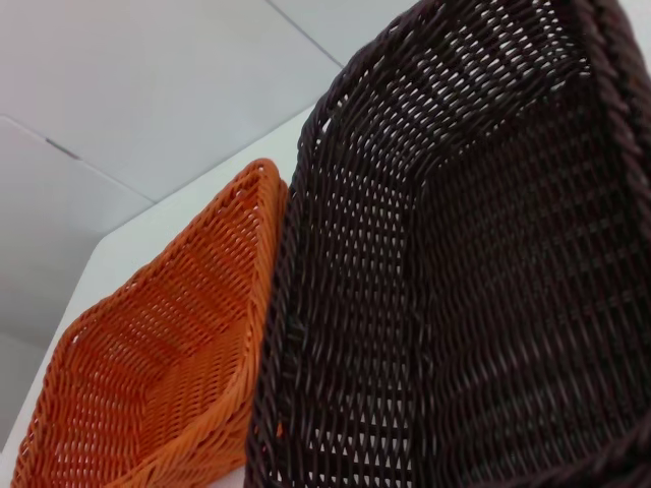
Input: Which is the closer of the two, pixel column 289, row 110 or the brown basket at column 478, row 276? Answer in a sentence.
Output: It looks like the brown basket at column 478, row 276 is nearer.
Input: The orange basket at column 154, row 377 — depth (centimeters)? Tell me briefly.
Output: 56.4 centimeters or so.
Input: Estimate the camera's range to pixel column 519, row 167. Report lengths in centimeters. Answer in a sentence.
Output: It's about 36.3 centimeters away.
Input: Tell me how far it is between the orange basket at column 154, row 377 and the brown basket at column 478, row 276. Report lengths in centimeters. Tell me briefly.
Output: Looks like 34.5 centimeters.
